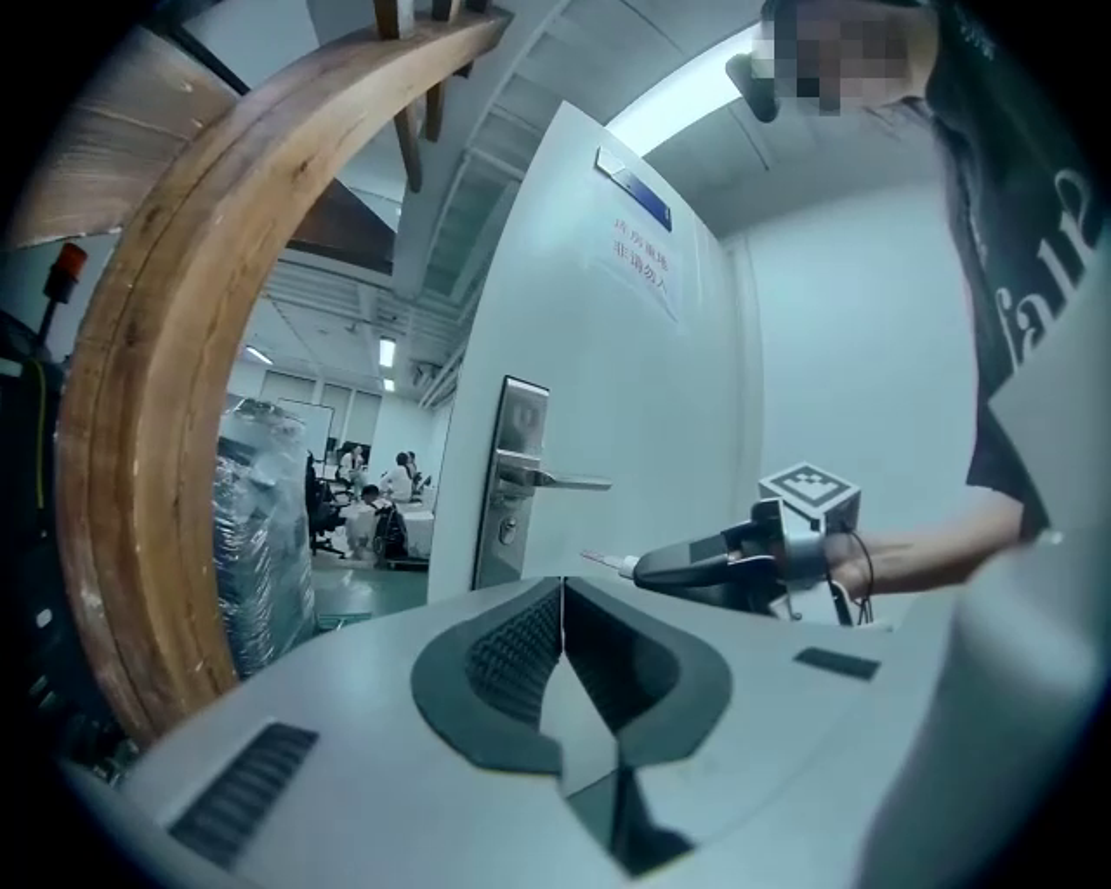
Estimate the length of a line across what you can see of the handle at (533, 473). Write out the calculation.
Actual size ≈ 13.3 cm
Endpoints: (497, 462), (592, 491)
Size in pixels = √((592 − 497)² + (491 − 462)²) = 99 px
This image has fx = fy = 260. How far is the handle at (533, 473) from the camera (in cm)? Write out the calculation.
Depth = focal length × actual size / size in pixels = 260 × 13.3 / 99 = 34.9 cm
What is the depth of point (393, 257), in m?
1.53
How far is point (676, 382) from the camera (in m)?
0.57
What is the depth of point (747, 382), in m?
0.80
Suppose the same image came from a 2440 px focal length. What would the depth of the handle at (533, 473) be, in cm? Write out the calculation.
Depth = focal length × actual size / size in pixels = 2440 × 13.3 / 99 = 327.8 cm
